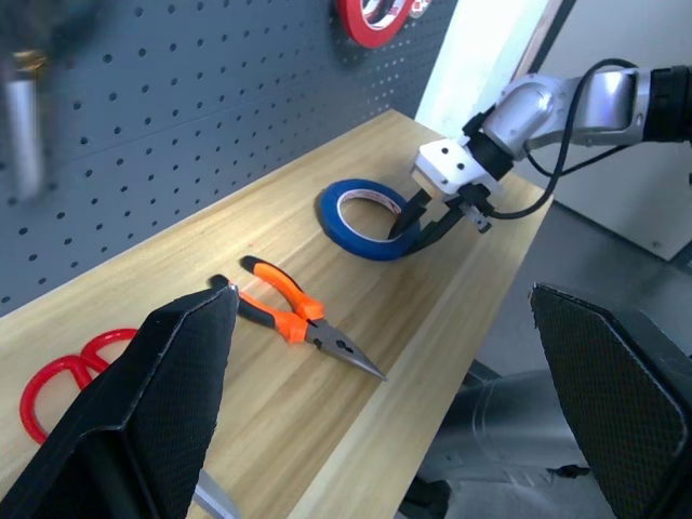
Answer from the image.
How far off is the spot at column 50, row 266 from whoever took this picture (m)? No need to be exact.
0.31 m.
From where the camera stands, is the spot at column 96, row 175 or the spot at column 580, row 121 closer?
The spot at column 96, row 175.
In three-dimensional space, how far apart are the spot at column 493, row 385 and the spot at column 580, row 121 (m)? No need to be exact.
0.26 m.
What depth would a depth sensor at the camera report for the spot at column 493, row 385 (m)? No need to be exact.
0.43 m.
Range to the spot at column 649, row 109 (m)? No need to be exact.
0.33 m.
